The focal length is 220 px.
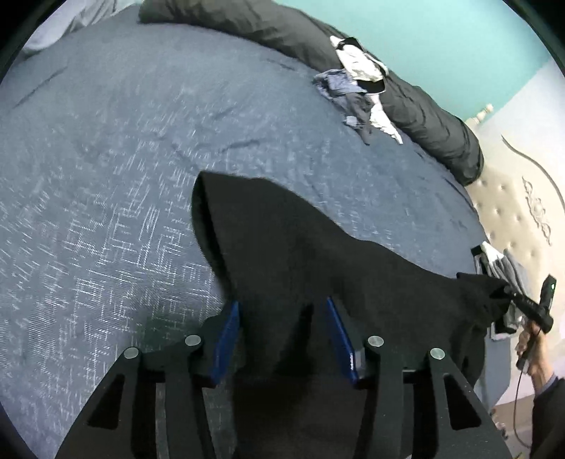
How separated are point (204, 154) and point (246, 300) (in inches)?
6.20

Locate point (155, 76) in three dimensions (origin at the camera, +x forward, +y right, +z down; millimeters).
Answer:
(226, -204, -262)

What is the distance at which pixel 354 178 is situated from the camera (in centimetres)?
33.5

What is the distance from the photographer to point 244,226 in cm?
16.9

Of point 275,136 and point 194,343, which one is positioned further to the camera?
point 275,136

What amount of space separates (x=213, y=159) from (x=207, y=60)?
1.035 ft

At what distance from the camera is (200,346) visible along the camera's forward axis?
2.81 inches

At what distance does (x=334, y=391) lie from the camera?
12.5 centimetres

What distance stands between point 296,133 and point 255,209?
196 mm

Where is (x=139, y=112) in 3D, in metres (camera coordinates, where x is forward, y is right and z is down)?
(0.185, -0.174, -0.155)

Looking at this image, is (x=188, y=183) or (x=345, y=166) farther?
(x=345, y=166)

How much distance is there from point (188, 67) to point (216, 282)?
1.278ft

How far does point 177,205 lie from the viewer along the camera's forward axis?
16.7 cm

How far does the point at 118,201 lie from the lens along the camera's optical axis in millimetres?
139

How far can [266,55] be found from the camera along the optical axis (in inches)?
17.73

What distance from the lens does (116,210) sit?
0.135 metres

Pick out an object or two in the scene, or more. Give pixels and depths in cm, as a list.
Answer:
- black fabric garment [300,254]: 17.5 cm
